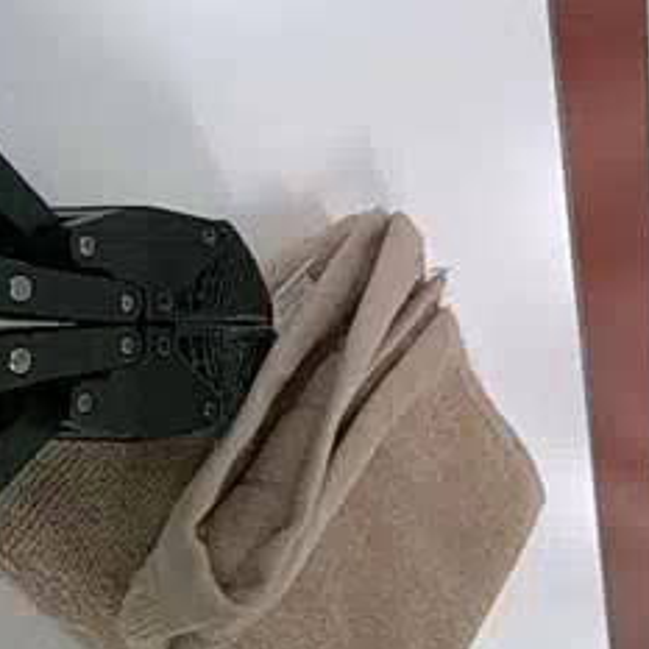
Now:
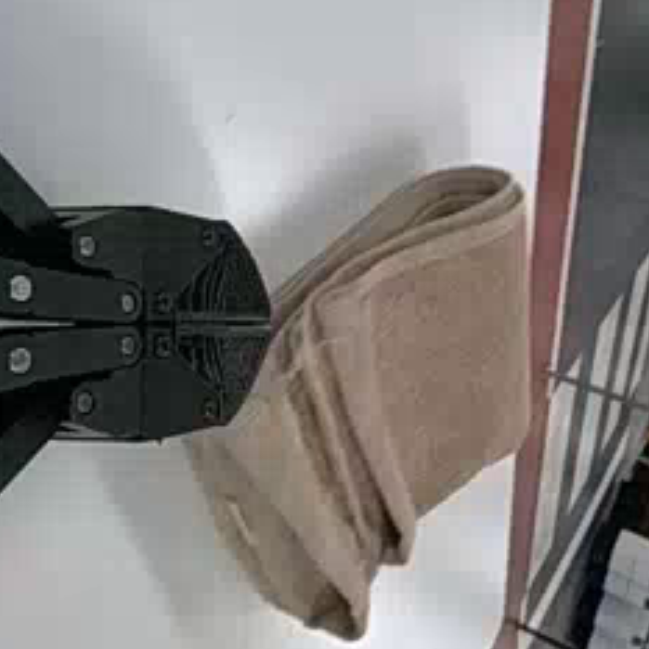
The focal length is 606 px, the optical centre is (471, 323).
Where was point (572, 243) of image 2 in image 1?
out of view
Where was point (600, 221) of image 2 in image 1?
out of view
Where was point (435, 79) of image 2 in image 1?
[436, 222]
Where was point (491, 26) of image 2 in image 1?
[492, 162]
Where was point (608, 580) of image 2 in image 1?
out of view
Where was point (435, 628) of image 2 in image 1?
out of view
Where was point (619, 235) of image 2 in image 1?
out of view
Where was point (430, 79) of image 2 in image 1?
[430, 224]
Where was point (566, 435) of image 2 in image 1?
out of view
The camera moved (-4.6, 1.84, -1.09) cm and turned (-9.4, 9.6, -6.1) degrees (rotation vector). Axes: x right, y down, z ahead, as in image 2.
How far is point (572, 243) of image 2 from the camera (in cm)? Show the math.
Same point in image 1: out of view, so can't triangulate
Depth by eye ≈ 351.1 cm
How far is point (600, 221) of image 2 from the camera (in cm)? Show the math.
Same point in image 1: out of view, so can't triangulate
Depth by eye ≈ 388.4 cm
